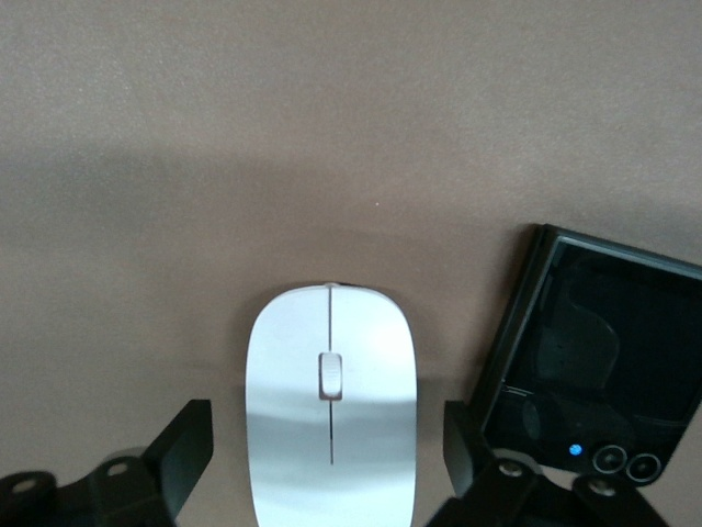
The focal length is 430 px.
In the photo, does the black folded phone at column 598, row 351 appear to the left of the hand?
no
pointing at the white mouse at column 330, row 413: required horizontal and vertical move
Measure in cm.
0.3 cm right and 1.8 cm up
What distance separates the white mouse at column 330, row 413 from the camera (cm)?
~13.6 cm
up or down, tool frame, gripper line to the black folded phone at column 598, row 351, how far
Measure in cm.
3.7 cm up
